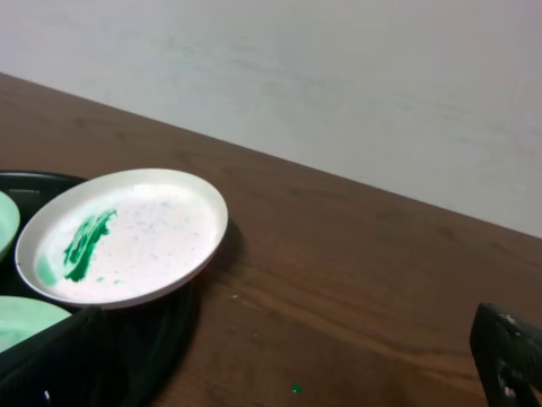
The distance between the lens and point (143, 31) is 25 inches.
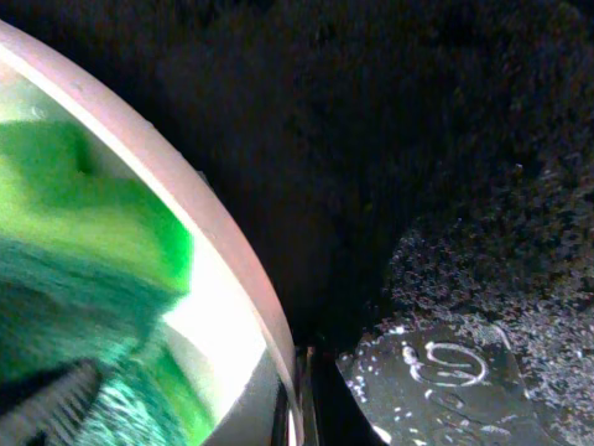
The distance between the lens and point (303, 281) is 3 inches.
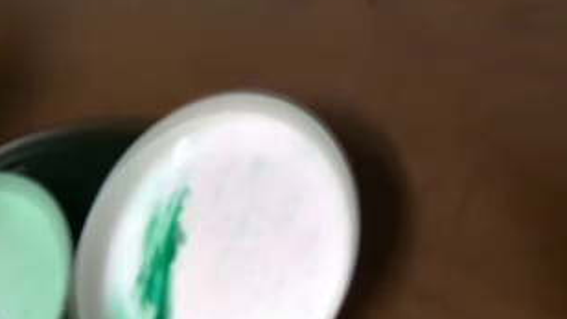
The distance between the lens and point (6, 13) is 23 inches.
